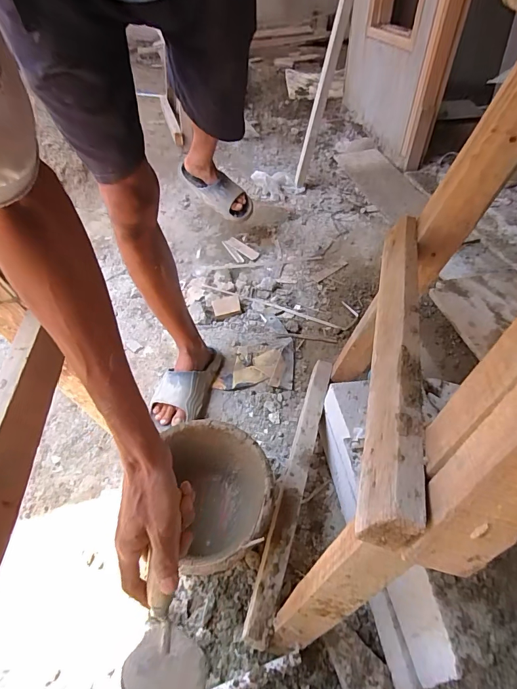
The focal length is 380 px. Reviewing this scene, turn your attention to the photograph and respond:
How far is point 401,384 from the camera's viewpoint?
1.136 ft

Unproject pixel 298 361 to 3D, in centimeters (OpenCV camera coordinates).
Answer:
(11.4, 4.7, 108.0)

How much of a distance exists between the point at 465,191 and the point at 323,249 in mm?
1023

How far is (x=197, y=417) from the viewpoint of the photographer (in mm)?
933

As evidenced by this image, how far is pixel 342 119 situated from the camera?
7.687 ft

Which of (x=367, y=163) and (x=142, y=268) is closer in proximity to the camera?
(x=142, y=268)

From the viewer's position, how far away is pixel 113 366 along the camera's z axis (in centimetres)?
39.1

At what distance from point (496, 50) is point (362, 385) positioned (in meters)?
2.351

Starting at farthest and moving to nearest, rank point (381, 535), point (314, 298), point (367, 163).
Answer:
1. point (367, 163)
2. point (314, 298)
3. point (381, 535)

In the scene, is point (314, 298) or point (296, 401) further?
point (314, 298)

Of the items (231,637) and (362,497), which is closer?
(362,497)

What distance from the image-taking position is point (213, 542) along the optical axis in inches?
30.29

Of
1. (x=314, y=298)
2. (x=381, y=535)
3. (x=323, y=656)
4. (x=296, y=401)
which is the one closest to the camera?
(x=381, y=535)

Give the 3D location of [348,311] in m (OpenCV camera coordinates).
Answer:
(0.292, -0.107, 1.236)

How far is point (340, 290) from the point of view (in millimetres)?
1302

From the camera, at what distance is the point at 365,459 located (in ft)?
1.088

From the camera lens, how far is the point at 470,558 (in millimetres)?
275

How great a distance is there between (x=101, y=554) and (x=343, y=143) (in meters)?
2.153

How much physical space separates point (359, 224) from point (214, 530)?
1325 mm

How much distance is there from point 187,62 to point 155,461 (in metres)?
0.661

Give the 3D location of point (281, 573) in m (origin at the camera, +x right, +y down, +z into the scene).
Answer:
(0.039, 0.382, 0.635)

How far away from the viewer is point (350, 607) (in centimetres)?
46.2

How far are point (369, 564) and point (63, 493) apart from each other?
68.0cm
